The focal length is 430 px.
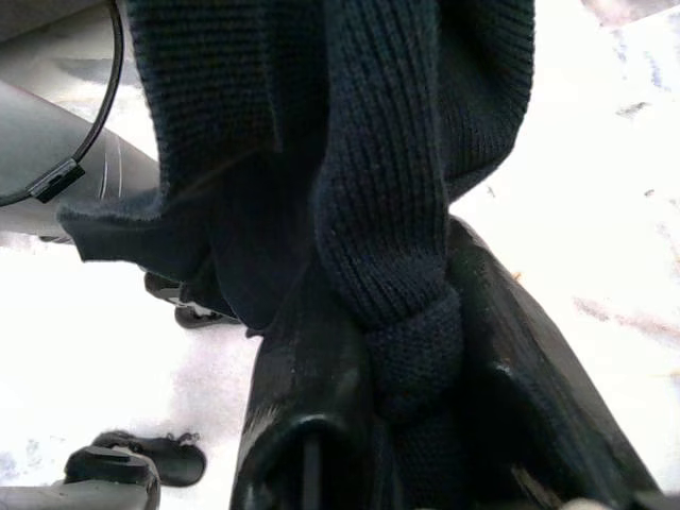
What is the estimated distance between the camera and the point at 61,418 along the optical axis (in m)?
0.72

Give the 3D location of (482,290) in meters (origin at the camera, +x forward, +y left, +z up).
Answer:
(0.065, -0.022, -0.006)

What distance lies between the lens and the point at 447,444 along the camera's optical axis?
6.4cm

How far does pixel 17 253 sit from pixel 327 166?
3.127 ft

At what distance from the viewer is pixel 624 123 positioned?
0.99 metres

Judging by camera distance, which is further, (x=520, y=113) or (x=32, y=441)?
(x=32, y=441)

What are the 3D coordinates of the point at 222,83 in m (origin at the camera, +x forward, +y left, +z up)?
(0.060, 0.017, 0.023)

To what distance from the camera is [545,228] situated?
2.943 ft

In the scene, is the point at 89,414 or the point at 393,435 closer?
the point at 393,435

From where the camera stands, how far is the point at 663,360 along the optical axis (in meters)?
0.85

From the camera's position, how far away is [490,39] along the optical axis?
6.9 centimetres

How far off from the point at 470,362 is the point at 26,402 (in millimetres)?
895

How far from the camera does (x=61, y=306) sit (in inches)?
30.44

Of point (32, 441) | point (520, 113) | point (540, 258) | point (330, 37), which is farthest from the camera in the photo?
point (540, 258)

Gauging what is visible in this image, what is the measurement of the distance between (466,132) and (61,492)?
1.431 feet

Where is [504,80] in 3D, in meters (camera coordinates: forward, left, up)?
(0.072, -0.028, 0.029)

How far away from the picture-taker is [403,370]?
0.06m

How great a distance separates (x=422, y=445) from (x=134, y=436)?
2.609 feet

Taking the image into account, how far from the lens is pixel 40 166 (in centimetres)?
23.7

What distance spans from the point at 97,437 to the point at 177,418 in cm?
13.4

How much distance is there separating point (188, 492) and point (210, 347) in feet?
0.75

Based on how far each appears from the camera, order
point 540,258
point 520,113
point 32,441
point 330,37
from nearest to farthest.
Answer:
point 330,37 → point 520,113 → point 32,441 → point 540,258
